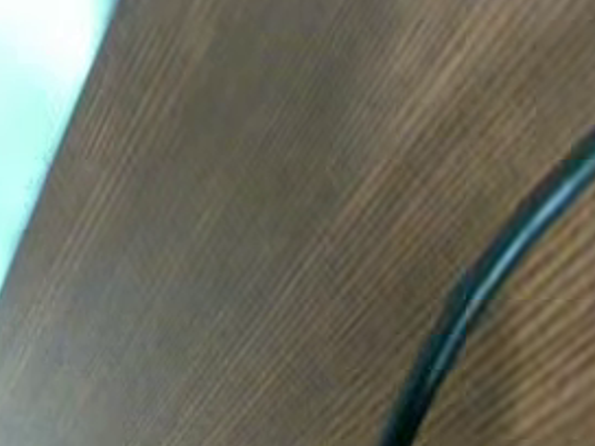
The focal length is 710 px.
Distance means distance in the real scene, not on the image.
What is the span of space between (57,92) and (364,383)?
0.391 ft

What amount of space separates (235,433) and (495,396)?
80 millimetres

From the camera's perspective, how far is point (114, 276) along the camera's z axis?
0.707ft

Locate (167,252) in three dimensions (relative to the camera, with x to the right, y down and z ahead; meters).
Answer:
(-0.036, 0.008, 0.197)

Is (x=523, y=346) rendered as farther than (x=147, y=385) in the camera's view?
No

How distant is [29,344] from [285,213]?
138 millimetres

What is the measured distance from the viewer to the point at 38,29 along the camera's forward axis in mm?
184

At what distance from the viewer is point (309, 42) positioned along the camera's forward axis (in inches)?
6.14

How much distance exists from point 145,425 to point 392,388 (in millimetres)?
96

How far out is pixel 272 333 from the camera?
0.573 feet

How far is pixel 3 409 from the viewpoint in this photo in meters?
0.280

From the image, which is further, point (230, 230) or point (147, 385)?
point (147, 385)

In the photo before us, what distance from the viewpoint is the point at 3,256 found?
249 millimetres

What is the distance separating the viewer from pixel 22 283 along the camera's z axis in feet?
0.833

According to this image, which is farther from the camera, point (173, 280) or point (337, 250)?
point (173, 280)

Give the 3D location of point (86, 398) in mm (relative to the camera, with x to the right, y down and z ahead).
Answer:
(-71, 59, 236)

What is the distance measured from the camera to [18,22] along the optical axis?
0.179m
